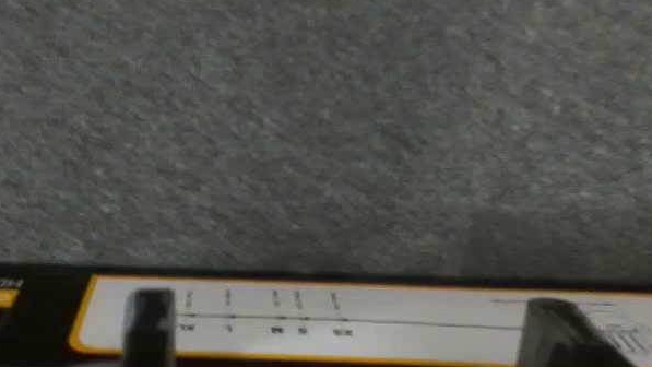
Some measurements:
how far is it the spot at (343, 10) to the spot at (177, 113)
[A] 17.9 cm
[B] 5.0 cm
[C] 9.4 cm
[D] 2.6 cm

B

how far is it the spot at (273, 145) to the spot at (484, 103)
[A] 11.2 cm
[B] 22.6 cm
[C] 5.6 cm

C

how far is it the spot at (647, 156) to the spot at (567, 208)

2.4 cm.

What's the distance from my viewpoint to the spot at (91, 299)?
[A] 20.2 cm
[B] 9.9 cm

A

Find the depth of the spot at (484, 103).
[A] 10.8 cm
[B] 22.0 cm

B

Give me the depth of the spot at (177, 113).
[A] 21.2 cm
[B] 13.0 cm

A

